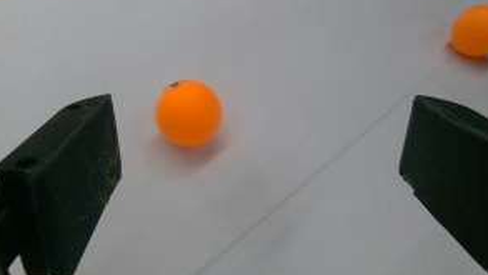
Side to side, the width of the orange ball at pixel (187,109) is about 0.038 meters.
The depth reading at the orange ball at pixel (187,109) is 0.203 meters.
